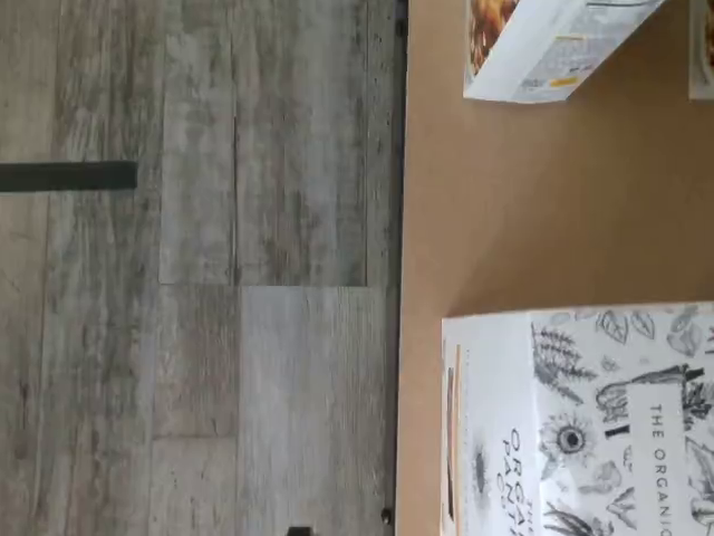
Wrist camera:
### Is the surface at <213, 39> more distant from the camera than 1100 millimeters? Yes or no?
No

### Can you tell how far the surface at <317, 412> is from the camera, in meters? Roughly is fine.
I'd say 0.44 meters.

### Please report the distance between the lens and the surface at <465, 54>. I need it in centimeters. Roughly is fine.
Approximately 37 centimeters.

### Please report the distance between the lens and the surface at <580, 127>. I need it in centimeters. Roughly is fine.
That's 38 centimeters.

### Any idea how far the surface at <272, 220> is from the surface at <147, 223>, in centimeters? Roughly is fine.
They're about 8 centimeters apart.

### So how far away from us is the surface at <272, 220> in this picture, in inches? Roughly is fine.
I'd say 17 inches.

